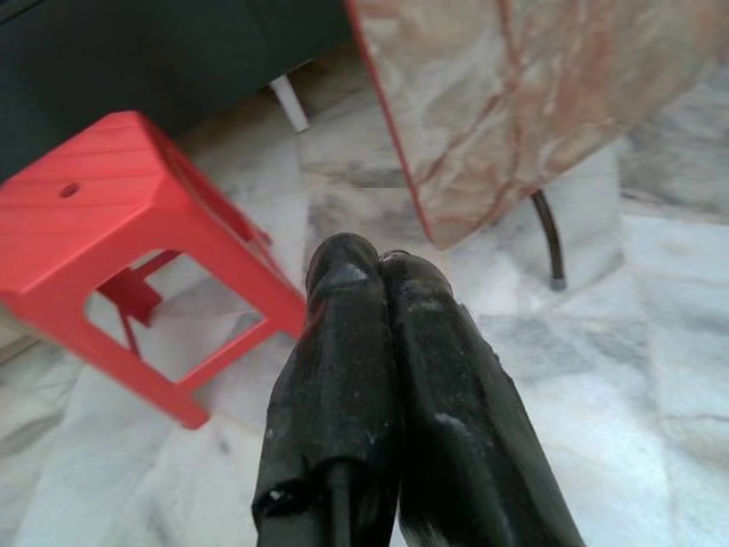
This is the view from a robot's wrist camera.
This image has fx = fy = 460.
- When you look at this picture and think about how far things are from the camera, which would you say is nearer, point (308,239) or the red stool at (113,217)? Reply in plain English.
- Between point (308,239) and the red stool at (113,217), the one more in the foreground is the red stool at (113,217).
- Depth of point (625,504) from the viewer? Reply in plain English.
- The photo places point (625,504) at a depth of 639 millimetres.
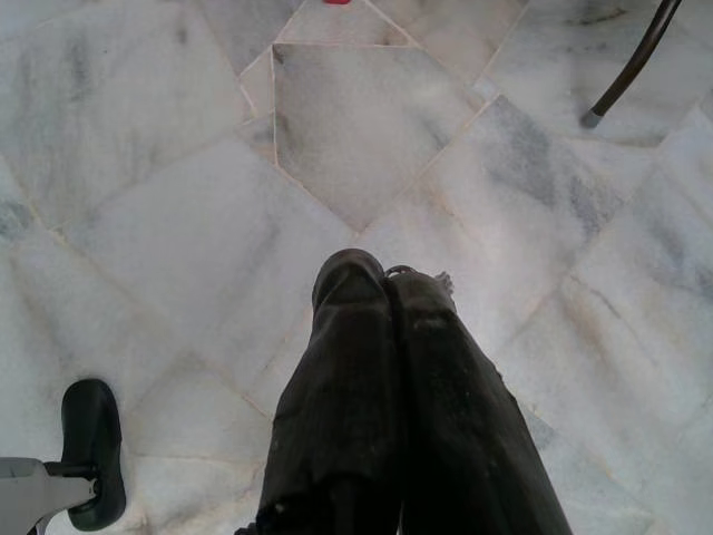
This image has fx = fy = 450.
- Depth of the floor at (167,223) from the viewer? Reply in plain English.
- The photo places the floor at (167,223) at a depth of 671 millimetres.
